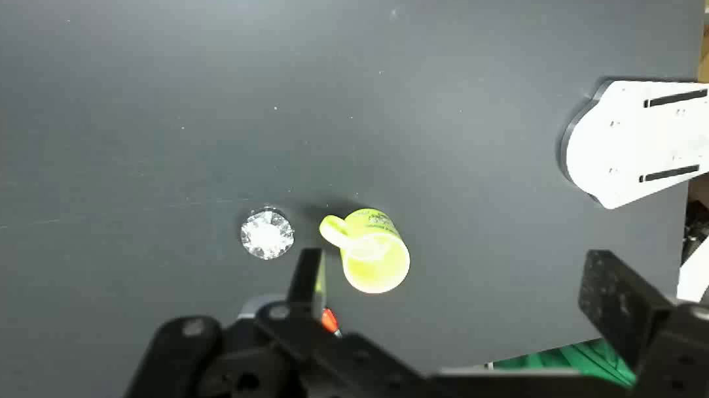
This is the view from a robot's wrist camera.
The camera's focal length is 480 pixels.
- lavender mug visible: No.
- estimated depth of the spot at (357, 389): 8.2 cm.
- mug visible: Yes.
